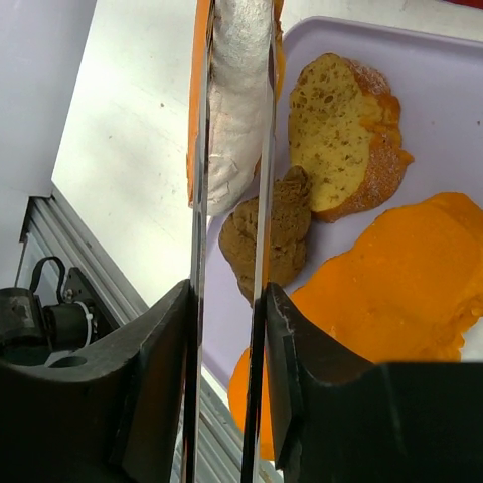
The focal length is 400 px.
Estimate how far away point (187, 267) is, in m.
0.41
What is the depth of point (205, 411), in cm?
39.4
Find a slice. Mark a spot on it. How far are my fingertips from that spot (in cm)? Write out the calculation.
Where the fingertips would meet: pixel (229, 291), depth ≈ 14.9 cm
Slice: pixel (344, 138), depth ≈ 26.0 cm
Forward = object depth − fingertip depth = 26.0 − 14.9 = 11.1 cm
Right of the fingertips ≈ 7.2 cm
Down from the fingertips ≈ -8.9 cm
Distance = √(forward² + right² + down²) = √(11.1² + 7.2² + (-8.9)²) = 15.9 cm
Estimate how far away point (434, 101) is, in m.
0.24
